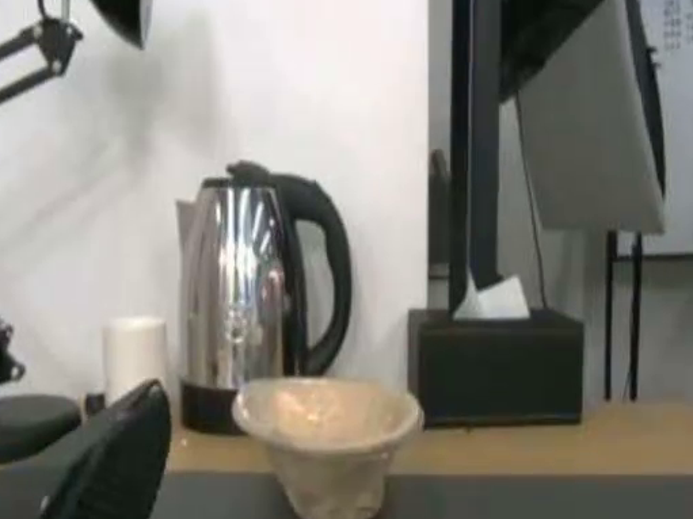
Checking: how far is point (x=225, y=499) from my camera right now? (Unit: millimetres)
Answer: 563 mm from the camera.
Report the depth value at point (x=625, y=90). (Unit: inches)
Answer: It's roughly 66.8 in from the lens.
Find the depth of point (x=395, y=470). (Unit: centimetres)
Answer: 62.7 cm, roughly.
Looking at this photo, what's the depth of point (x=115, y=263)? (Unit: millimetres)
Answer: That's 902 mm.
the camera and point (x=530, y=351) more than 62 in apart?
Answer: no
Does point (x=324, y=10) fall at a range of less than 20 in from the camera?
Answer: no
